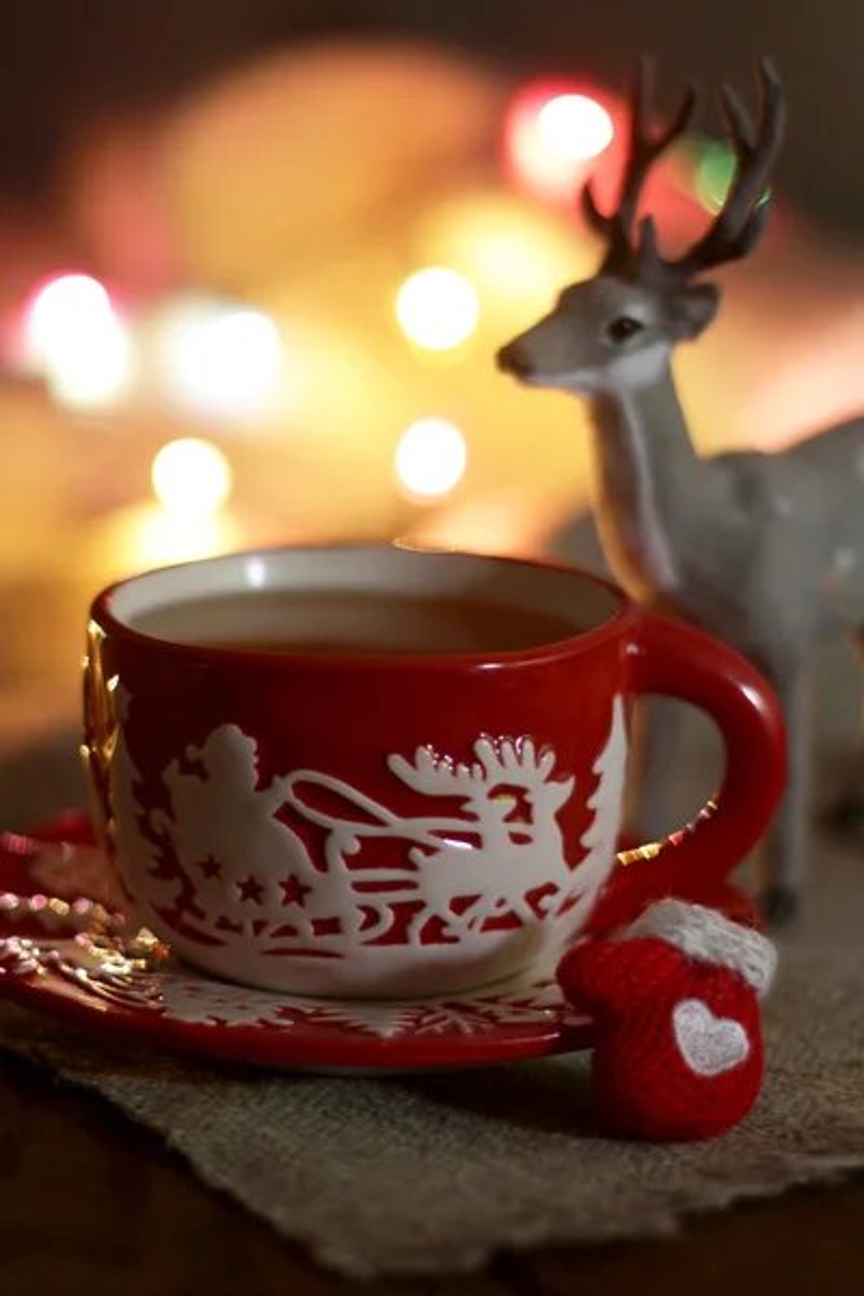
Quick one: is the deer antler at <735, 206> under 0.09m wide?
yes
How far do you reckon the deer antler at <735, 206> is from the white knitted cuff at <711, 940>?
around 0.204m
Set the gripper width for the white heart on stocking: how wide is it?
around 0.015m
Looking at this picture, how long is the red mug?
around 0.129m
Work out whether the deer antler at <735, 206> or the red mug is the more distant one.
the deer antler
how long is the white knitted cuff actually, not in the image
around 0.026m
